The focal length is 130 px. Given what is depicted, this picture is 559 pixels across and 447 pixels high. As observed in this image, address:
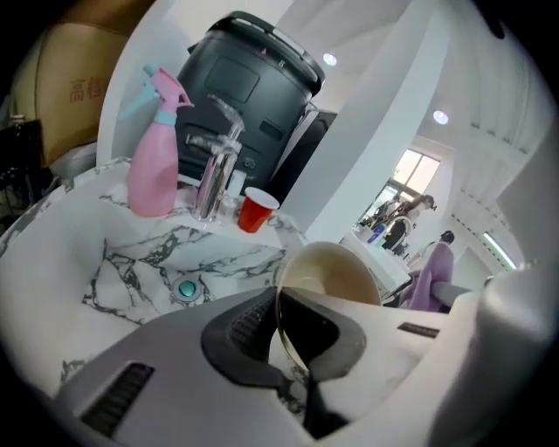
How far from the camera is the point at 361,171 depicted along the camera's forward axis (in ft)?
1.15

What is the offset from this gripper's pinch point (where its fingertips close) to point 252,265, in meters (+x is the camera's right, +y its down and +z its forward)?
(-0.065, 0.045, 0.188)

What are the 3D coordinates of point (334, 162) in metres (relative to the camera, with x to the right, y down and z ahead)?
(0.190, -0.204, 0.401)

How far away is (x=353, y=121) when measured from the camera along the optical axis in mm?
356

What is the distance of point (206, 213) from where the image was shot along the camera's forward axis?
8.83 inches

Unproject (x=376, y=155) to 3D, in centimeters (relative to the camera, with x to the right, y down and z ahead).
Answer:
(30.9, -21.1, 32.8)

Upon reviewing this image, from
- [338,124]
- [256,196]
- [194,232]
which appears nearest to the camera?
[194,232]

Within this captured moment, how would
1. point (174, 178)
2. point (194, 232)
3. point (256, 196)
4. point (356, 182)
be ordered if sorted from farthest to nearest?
point (356, 182) > point (256, 196) > point (194, 232) > point (174, 178)

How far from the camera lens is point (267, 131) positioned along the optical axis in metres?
0.46

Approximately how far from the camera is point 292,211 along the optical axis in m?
0.54

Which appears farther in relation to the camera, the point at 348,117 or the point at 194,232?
the point at 348,117

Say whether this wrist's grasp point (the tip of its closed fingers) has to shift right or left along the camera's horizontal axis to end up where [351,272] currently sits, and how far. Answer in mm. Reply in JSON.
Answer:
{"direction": "right", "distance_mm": 76}

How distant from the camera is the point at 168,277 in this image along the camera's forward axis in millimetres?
218

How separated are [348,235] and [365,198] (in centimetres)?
34.9

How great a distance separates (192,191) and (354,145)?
0.46m

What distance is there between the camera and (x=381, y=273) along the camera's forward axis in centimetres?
50.5

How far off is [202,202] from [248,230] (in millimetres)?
106

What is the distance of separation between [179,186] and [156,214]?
7.8cm

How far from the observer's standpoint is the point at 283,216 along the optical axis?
34.2 centimetres

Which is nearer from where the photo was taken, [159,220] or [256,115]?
[159,220]

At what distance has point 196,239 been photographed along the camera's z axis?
0.700 feet

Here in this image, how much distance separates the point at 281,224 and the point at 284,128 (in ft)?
1.39

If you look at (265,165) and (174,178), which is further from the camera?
(265,165)

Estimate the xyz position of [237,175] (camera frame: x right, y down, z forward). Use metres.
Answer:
(-0.067, -0.080, 0.209)

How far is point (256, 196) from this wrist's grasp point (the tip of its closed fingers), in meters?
0.18

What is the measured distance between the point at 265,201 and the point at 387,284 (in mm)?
647

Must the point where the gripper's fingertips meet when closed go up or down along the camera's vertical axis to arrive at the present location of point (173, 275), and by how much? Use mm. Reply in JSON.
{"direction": "down", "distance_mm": 57}
